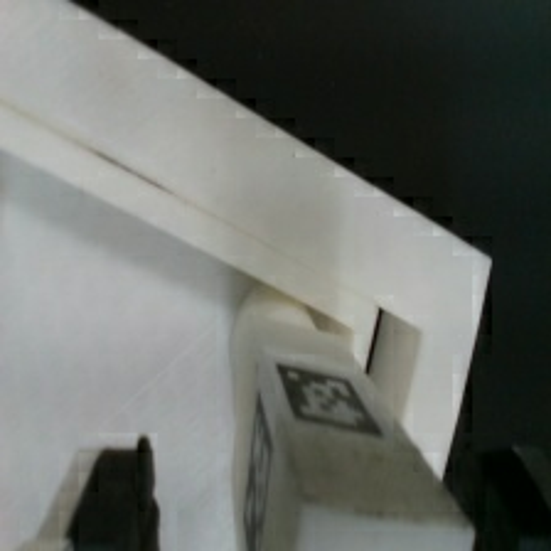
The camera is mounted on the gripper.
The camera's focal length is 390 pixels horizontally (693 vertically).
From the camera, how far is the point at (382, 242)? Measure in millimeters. It's about 130 millimeters away.
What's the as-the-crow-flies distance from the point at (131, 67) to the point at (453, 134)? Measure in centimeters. approx 12.2 centimeters
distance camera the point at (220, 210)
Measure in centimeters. The depth is 12.1 centimeters.
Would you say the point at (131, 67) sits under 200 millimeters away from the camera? Yes
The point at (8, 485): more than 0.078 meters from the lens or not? Yes
